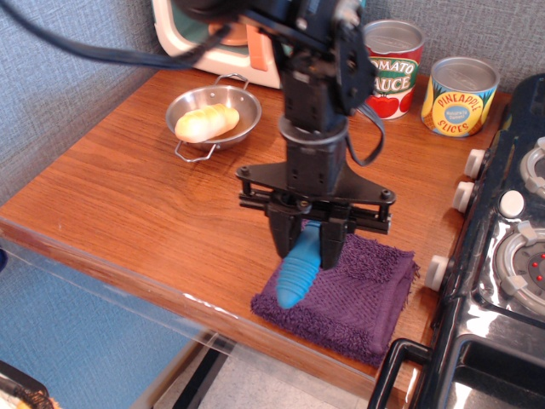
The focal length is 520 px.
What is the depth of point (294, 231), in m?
0.361
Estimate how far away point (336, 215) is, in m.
0.324
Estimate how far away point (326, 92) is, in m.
0.269
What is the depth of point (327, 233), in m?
0.331
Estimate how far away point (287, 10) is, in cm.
22.2
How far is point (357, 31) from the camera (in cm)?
25.3
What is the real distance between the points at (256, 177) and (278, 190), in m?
0.017
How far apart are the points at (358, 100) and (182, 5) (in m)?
0.122
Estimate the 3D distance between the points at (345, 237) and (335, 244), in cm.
1.0
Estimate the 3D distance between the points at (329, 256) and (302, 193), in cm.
5.3
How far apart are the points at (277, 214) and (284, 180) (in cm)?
2.3
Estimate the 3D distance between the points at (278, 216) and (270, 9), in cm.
15.1
